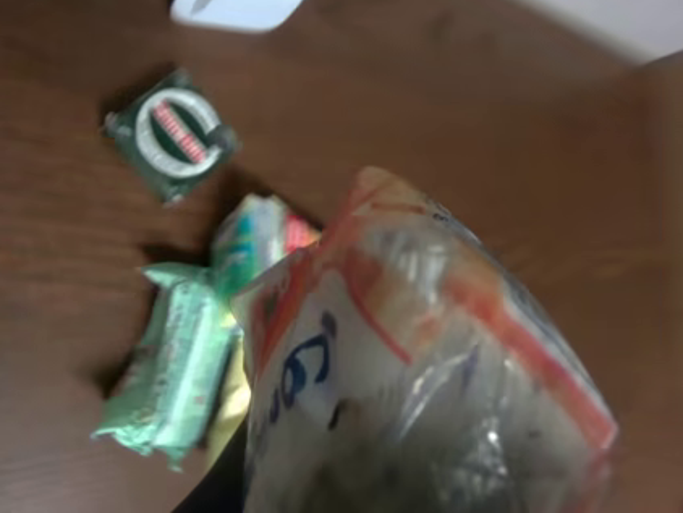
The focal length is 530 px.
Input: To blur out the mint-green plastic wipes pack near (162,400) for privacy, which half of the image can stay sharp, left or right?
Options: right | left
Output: right
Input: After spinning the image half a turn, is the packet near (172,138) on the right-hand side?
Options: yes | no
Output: yes
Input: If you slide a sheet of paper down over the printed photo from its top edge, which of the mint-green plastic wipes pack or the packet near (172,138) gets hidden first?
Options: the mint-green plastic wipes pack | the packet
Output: the packet
